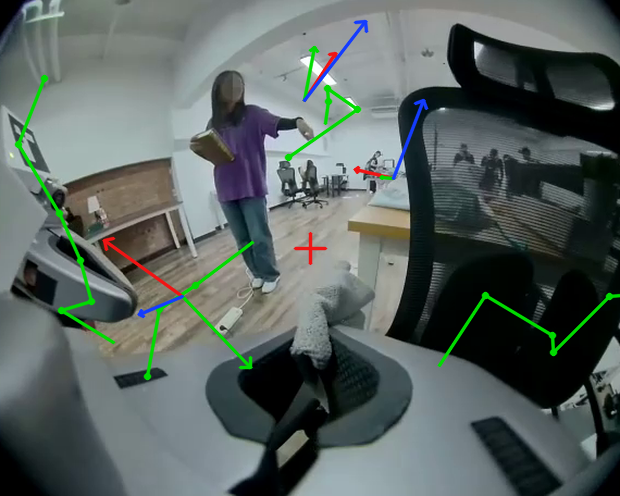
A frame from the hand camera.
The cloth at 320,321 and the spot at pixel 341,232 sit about 230 centimetres from each other.
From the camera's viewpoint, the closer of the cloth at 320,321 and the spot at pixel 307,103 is the cloth at 320,321.
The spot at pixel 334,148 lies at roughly 519 centimetres from the camera.
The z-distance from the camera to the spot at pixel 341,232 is 234 centimetres.
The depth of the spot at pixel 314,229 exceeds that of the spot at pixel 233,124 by 169 centimetres.
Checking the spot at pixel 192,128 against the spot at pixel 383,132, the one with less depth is the spot at pixel 192,128.
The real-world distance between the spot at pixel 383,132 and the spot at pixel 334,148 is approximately 174 centimetres.
